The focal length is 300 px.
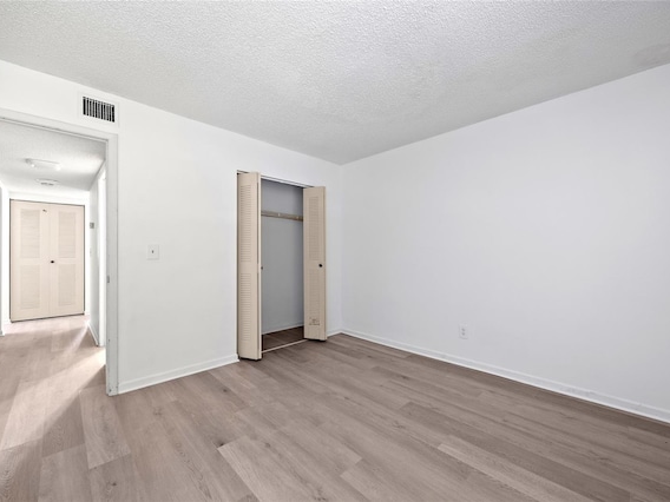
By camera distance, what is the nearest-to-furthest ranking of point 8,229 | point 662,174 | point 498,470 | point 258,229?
point 498,470, point 662,174, point 258,229, point 8,229

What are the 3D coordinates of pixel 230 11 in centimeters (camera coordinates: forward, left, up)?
(166, 57, 131)

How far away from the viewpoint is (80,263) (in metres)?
6.06

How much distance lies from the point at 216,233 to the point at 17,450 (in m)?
2.03

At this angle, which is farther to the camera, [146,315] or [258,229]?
[258,229]

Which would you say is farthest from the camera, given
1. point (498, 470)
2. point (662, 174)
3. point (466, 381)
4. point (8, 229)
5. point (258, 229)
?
point (8, 229)

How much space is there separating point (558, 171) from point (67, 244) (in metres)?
7.85

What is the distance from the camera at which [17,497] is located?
148 centimetres

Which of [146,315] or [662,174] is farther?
[146,315]

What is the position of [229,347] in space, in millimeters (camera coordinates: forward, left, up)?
(3253, 1126, -1034)

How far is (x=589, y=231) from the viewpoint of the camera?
2.36 meters

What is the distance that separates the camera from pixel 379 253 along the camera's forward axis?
4.00 meters

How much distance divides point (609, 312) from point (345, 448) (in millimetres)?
2246

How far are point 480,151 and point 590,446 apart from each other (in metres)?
2.53

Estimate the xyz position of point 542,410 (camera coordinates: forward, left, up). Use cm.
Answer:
(219, -156, -120)

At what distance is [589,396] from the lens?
7.64ft

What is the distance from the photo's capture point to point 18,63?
85.4 inches

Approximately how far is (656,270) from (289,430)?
9.26ft

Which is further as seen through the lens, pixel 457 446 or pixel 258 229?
pixel 258 229

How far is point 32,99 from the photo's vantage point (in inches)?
88.8

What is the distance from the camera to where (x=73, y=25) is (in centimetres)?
179

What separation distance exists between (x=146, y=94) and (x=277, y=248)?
2.53 m

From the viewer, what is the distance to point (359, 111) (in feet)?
9.23
